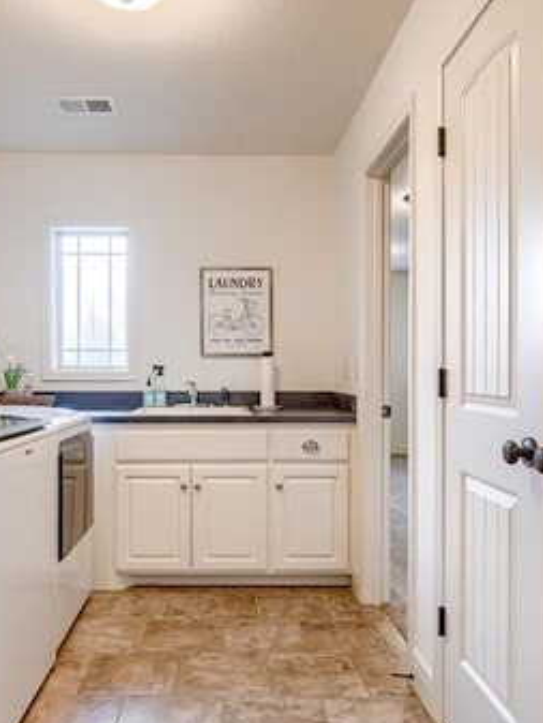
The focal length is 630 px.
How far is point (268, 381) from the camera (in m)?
3.416
